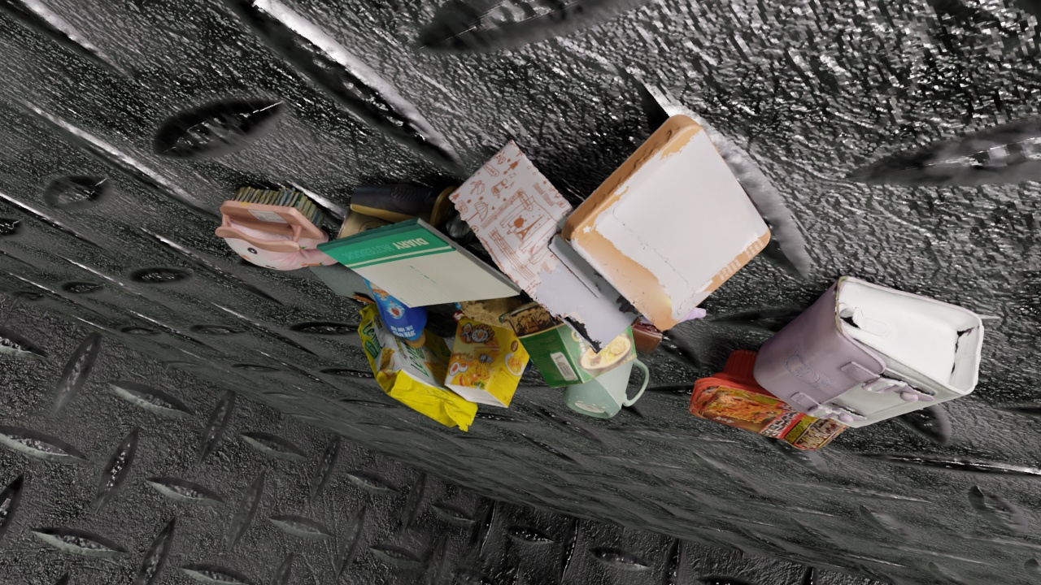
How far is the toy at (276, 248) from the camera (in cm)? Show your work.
Endpoints: (215, 230), (327, 240)
Physical span ≈ 15.4 cm
Span in the image = sqrt((327 - 215)^2 + (240 - 230)^2) = 112 px
Focal length ≈ 750 px
Depth = focal length * physical span / span in the image = 750 * 15.4 / 112 = 103.1 cm
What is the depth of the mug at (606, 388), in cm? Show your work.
Endpoints: (567, 406), (649, 372)
Physical span ≈ 12.4 cm
Span in the image = sqrt((649 - 567)^2 + (406 - 372)^2) = 89 px
Depth = focal length * physical span / span in the image = 750 * 12.4 / 89 = 104.5 cm
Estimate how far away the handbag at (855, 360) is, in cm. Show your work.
Endpoints: (773, 335), (974, 389)
Physical span ≈ 21.3 cm
Span in the image = sqrt((974 - 773)^2 + (389 - 335)^2) = 208 px
Depth = focal length * physical span / span in the image = 750 * 21.3 / 208 = 76.8 cm
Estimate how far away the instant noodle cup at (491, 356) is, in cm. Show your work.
Endpoints: (498, 326), (477, 403)
Physical span ≈ 11.7 cm
Span in the image = sqrt((498 - 477)^2 + (403 - 326)^2) = 80 px
Depth = focal length * physical span / span in the image = 750 * 11.7 / 80 = 109.7 cm
